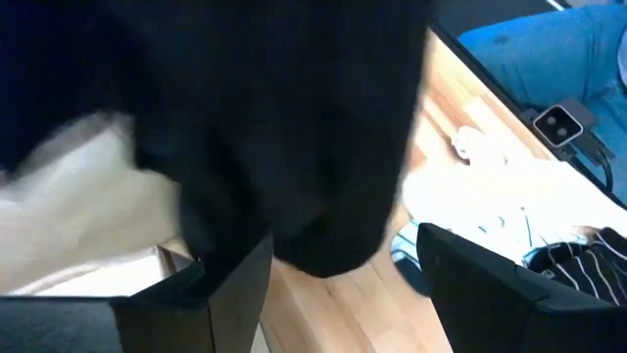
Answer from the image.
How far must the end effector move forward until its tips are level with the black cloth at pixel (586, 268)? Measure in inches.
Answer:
6.3 inches
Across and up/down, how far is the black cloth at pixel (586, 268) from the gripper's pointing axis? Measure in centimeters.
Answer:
right: 24.9 centimeters; down: 12.7 centimeters
